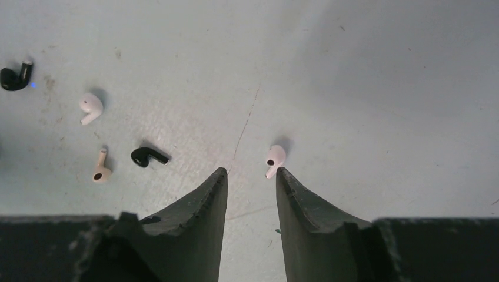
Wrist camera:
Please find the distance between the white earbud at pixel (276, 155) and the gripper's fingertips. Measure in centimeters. I'd put it at 5.2 centimeters.
